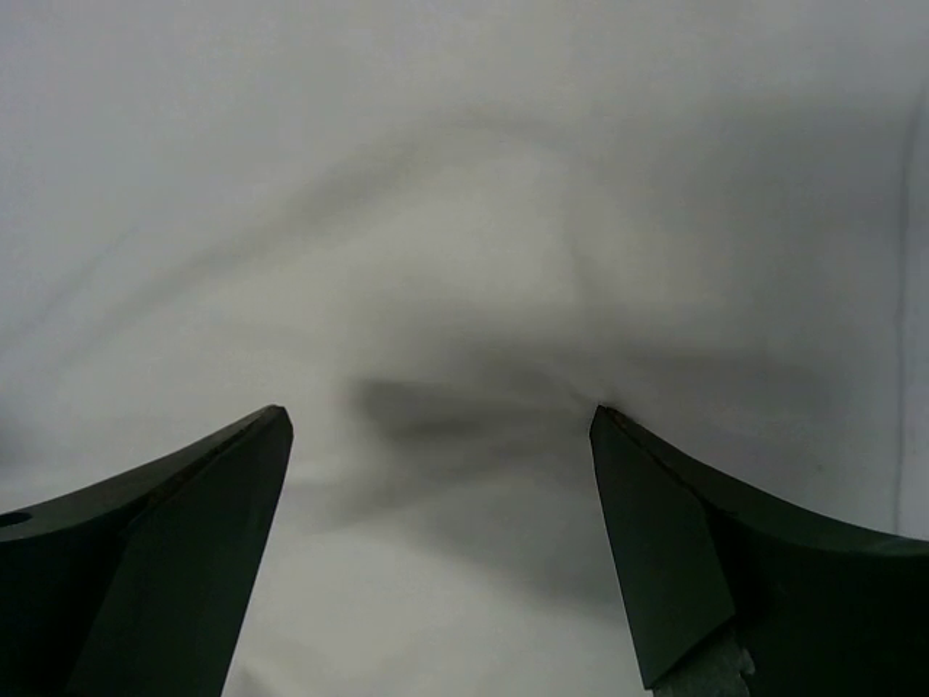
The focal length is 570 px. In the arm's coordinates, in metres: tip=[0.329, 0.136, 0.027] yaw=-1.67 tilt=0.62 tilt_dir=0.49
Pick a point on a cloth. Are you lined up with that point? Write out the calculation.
Cloth: pixel (433, 225)
Where the gripper would land if lowered vertically: (463, 396)
Error right in the picture ≈ -0.008 m
Error up in the picture ≈ 0.048 m
Picture right, in the arm's axes = (cos(yaw), sin(yaw)) = (cos(-1.67), sin(-1.67)) = (-0.099, -0.995)
Picture up, in the arm's axes = (-sin(yaw), cos(yaw)) = (0.995, -0.099)
Move = error right * picture right + error up * picture up = -0.008 * (-0.099, -0.995) + 0.048 * (0.995, -0.099) = (0.049, 0.003) m
New position = tip + move = (0.329, 0.136) + (0.049, 0.003) = (0.378, 0.139) m
Length of the move = sqrt(0.049^2 + 0.003^2) = 0.049 m
Lined up (within 0.02 m)? 0.049 >= 0.02, so no
